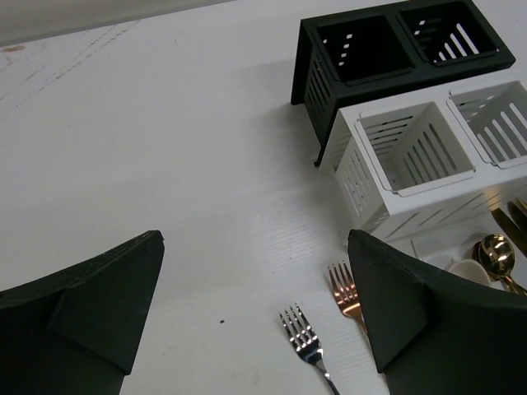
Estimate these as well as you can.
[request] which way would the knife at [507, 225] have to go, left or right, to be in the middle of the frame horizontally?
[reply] left
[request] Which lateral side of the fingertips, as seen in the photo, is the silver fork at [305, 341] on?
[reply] right
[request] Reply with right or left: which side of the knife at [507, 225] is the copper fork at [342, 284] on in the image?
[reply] left
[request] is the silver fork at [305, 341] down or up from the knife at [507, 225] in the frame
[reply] down
